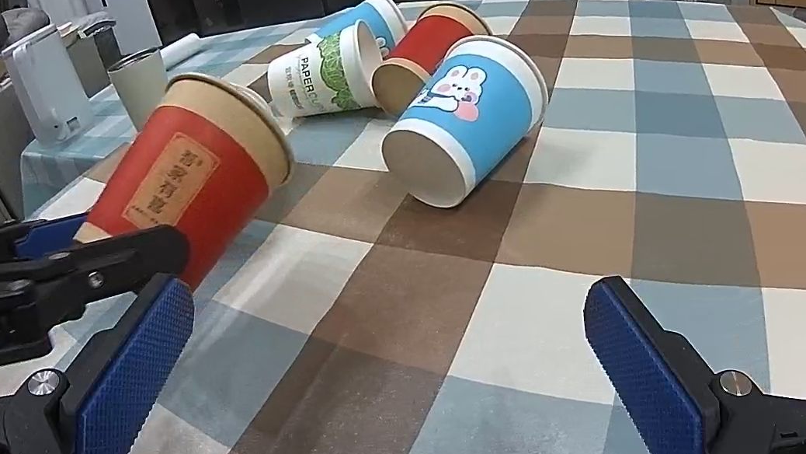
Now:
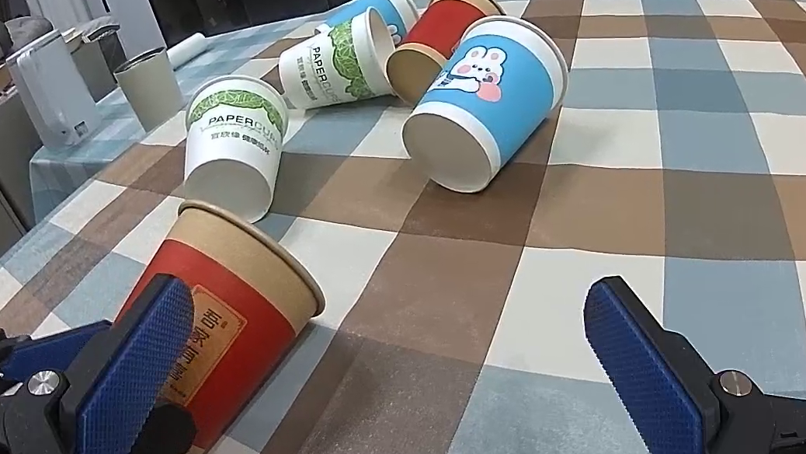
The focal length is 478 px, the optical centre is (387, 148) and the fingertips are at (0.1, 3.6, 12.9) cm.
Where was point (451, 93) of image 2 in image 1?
[430, 111]
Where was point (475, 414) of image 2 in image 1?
[435, 422]
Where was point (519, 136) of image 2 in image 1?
[496, 154]
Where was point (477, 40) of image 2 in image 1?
[460, 59]
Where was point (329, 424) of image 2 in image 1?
[297, 424]
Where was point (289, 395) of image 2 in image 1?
[261, 395]
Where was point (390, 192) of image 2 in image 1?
[369, 204]
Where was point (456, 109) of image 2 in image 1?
[434, 127]
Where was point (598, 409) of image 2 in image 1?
[552, 422]
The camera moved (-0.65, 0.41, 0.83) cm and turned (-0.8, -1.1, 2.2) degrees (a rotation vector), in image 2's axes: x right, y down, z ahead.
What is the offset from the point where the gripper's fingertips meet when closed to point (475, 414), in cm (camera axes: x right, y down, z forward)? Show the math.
In image 1: (435, 422)
Lens distortion: too large to triangulate
Depth by eye ≈ 14.9 cm
Right of the camera ≈ 3.1 cm
Down from the camera ≈ 9.4 cm
Offset = (right, down, depth) − fingertips = (3.1, 9.4, 14.9) − (0.1, 3.6, 12.9) = (3.0, 5.8, 2.0) cm
Would closing now pinch that exact spot? no
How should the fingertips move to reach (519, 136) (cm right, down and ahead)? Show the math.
In image 1: (496, 154)
Lens distortion: too large to triangulate
Depth by eye ≈ 25.0 cm
Right of the camera ≈ 7.1 cm
Down from the camera ≈ -0.7 cm
Offset = (right, down, depth) − fingertips = (7.1, -0.7, 25.0) − (0.1, 3.6, 12.9) = (7.0, -4.3, 12.1) cm
Would closing now pinch that exact spot? no
